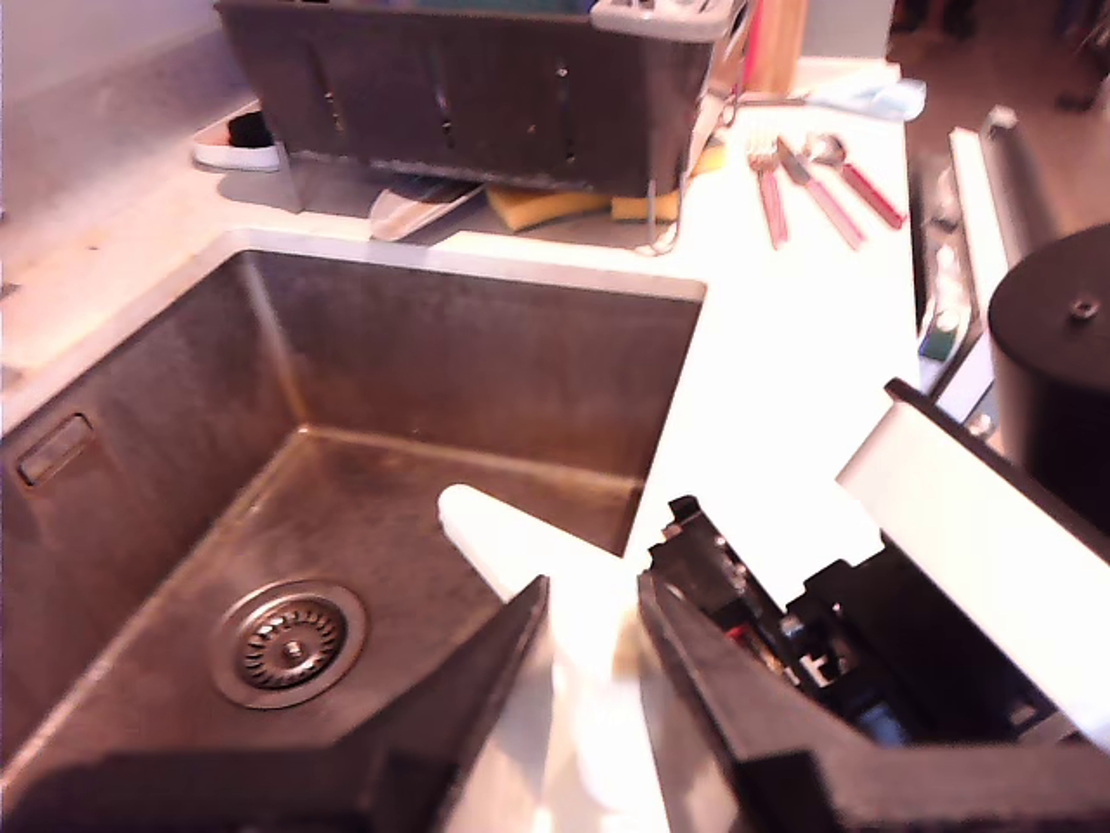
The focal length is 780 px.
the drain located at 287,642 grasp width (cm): 11
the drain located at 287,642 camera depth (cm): 59
